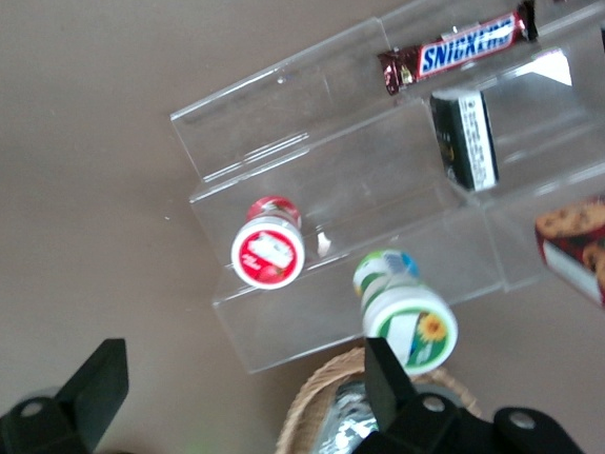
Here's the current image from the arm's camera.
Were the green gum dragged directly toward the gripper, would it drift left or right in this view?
Left
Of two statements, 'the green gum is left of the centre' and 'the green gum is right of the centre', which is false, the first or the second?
The first
